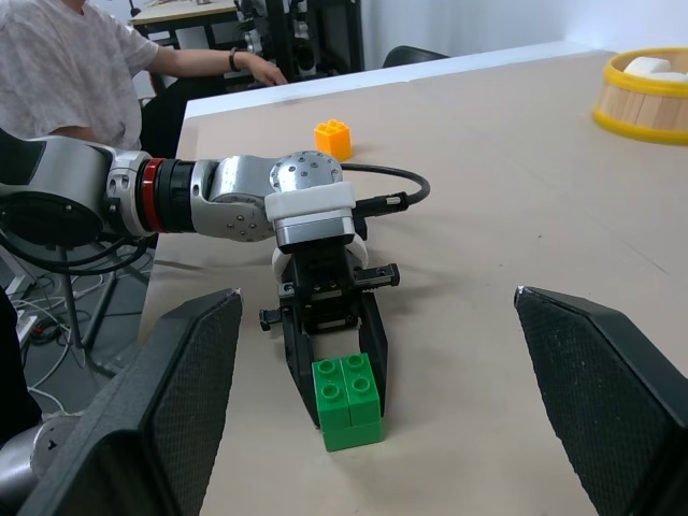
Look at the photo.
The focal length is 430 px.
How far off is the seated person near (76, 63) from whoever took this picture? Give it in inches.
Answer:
Around 36 inches.
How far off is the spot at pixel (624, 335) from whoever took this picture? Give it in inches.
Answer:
Around 3 inches.
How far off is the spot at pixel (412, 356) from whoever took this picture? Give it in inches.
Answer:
Around 11 inches.
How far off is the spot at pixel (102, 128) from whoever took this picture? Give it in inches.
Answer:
Around 37 inches.
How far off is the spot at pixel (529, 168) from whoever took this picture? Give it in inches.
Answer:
Around 18 inches.
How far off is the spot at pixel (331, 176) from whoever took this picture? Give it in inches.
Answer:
Around 11 inches.
